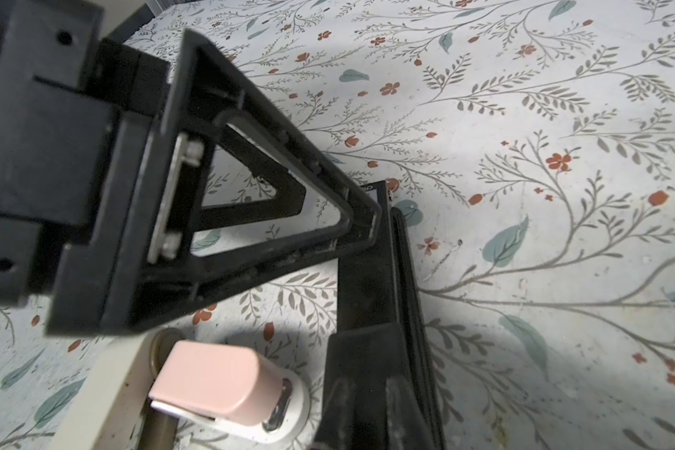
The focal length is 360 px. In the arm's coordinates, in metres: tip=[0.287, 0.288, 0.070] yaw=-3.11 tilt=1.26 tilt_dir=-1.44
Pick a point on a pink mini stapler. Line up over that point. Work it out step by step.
Pink mini stapler: at (218, 385)
Where the gripper would land: (366, 399)
Gap right in the image ≈ -0.064 m
Gap up in the image ≈ 0.017 m
Image right, in the arm's axes = (cos(yaw), sin(yaw)) = (cos(-3.11), sin(-3.11)) = (-1.000, -0.032)
Image up, in the arm's axes = (-sin(yaw), cos(yaw)) = (0.032, -1.000)
Move = gap right · image right + gap up · image up = -0.064 · (-1.000, -0.032) + 0.017 · (0.032, -1.000) = (0.065, -0.015) m
Target = tip + move = (0.287, 0.288) + (0.065, -0.015) = (0.352, 0.273) m
Length of the move = √(0.065² + (-0.015)²) = 0.067 m
Lined up to begin with (within 0.02 m)? 0.067 ≥ 0.02, so no
